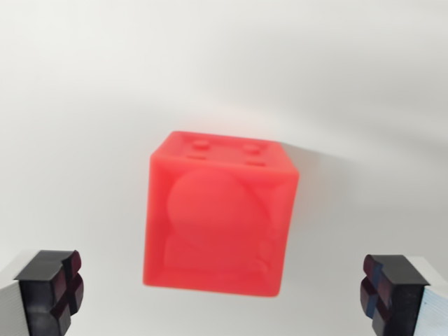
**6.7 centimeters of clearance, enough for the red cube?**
yes

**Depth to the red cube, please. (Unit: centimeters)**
12.9 centimeters

